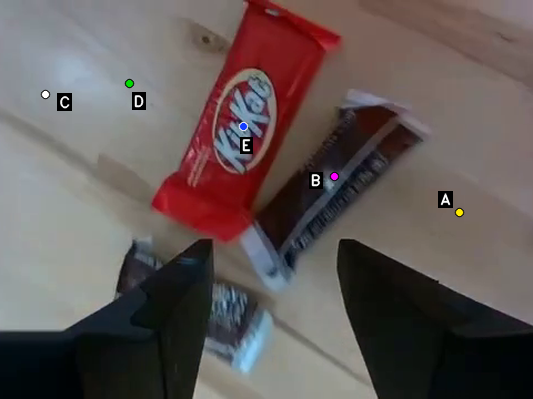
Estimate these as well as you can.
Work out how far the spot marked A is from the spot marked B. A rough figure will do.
48 millimeters
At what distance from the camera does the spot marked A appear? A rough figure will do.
128 millimeters
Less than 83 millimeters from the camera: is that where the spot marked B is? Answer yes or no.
No
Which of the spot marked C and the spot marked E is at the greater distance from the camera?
The spot marked C
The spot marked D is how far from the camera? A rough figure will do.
142 millimeters
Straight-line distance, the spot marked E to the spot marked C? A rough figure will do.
92 millimeters
